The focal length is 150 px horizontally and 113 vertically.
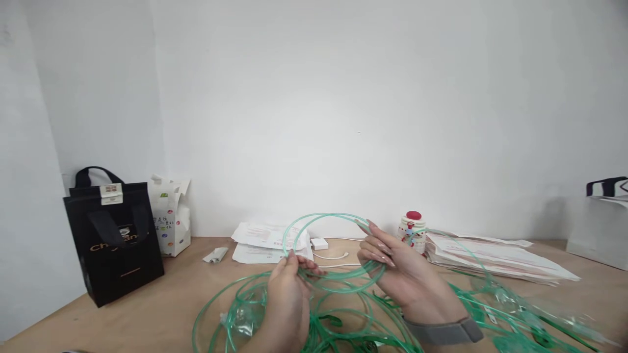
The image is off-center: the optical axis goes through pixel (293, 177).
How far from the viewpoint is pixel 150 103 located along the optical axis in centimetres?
53.9

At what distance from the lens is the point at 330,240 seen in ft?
1.878

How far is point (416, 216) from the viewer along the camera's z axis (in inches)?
20.01

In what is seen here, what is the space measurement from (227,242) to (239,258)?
15.6cm

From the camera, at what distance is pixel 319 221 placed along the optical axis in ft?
2.218

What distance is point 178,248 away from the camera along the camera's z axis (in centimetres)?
48.8

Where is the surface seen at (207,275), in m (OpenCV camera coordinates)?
(-0.231, 0.347, 0.413)

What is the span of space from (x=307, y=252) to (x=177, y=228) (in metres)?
0.425

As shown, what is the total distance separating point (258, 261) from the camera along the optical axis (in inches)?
18.54

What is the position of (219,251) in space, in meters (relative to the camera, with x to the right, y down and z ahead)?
(-0.242, 0.320, 0.501)

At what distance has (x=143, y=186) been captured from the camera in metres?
0.371

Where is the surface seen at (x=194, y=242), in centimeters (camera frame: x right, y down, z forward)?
(-36.9, 31.9, 57.2)

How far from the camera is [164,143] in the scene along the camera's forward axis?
1.896 ft

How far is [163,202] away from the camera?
481 millimetres
